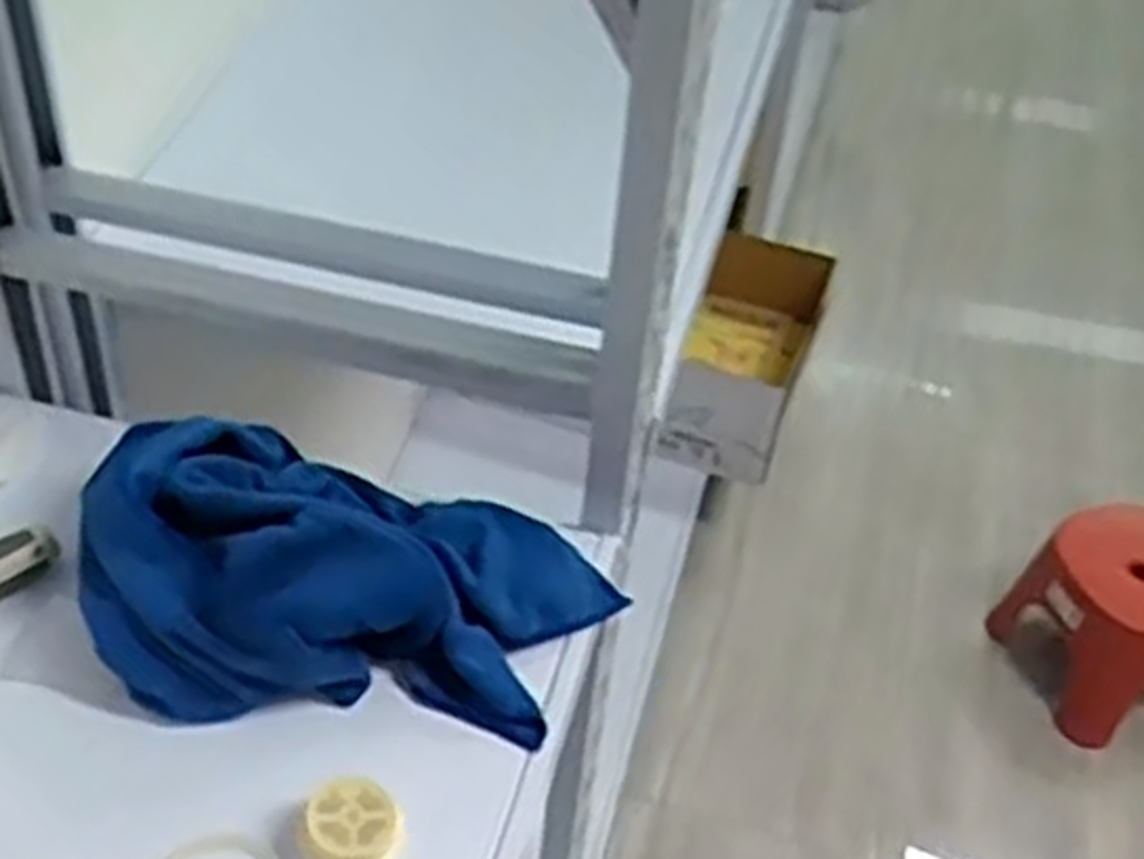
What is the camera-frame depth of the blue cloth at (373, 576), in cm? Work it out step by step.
Edge pixels: (80, 562), (627, 604)
Actual size parallel to the image plane ≈ 27.9 cm
Apparent size = √((627 - 80)² + (604 - 562)²) = 549 px
Focal length ≈ 1440 px
Depth = focal length × actual size / apparent size = 1440 × 27.9 / 549 = 73.2 cm
